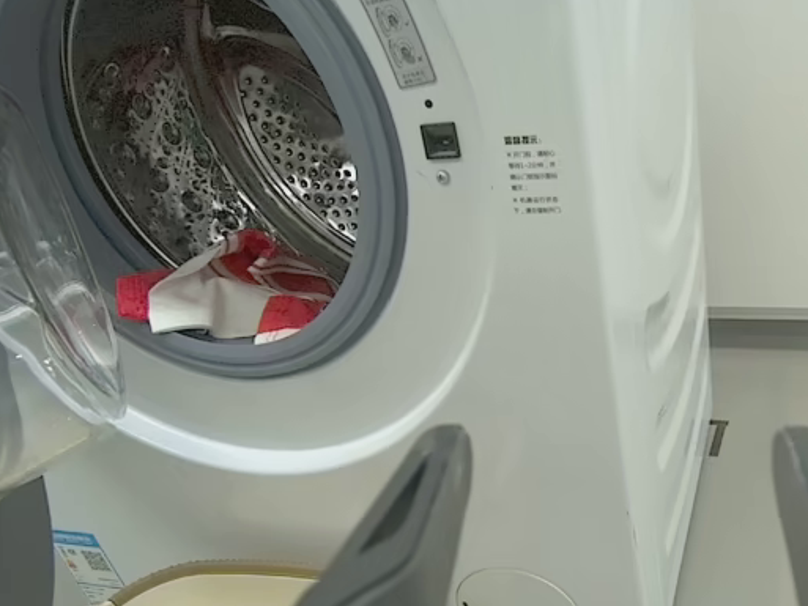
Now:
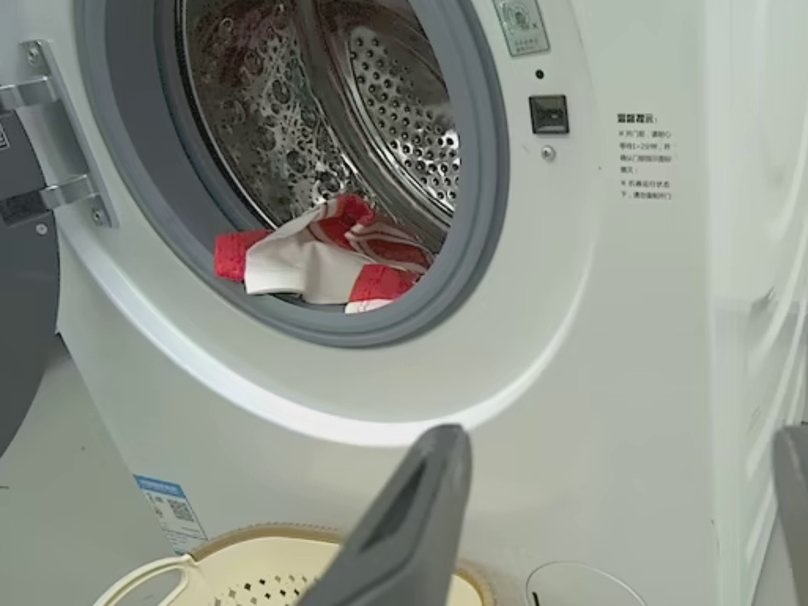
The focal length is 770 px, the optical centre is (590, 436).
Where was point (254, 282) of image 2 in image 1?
[159, 321]
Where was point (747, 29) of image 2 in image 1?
[617, 54]
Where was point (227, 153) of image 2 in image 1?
[121, 197]
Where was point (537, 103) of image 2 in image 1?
[428, 130]
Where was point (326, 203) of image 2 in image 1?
[226, 240]
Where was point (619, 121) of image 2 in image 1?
[506, 144]
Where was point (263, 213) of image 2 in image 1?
[162, 253]
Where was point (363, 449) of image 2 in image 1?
[283, 477]
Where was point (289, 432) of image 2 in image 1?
[205, 467]
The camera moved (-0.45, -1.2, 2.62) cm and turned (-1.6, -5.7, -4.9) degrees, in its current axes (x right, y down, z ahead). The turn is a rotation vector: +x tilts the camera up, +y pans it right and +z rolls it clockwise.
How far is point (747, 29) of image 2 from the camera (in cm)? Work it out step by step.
Match in image 1: (617, 54)
Lens distortion: small
Without the rotation = (617, 54) rotated by (1.6, 5.7, 4.9) degrees = (730, 30)
Disparity in x = 730 - 747 = -17 px
Pixels from centre = 730 - 590 = 140 px
Depth = (focal length * move right - pixels from centre * move ahead) / disparity = (770 * (-0.45) - 140 * 2.62) / (-17) = (-346.5 - 366.8) / (-17) = -713.3 / (-17) = 42.0 cm
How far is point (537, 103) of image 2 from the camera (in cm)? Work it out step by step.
Match in image 1: (428, 130)
Lens distortion: small
Without the rotation = (428, 130) rotated by (1.6, 5.7, 4.9) degrees = (532, 100)
Disparity in x = 532 - 537 = -5 px, too small to triangulate
Estimated depth ≈ 41.4 cm
